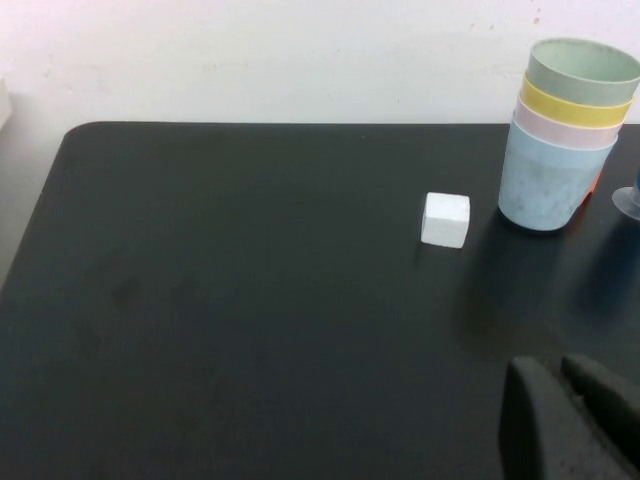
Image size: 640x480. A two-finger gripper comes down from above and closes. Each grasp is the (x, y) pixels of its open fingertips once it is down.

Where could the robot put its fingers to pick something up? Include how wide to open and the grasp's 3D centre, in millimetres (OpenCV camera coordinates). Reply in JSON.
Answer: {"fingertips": [[421, 197], [434, 255]], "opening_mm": 81, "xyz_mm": [87, -18, 503]}

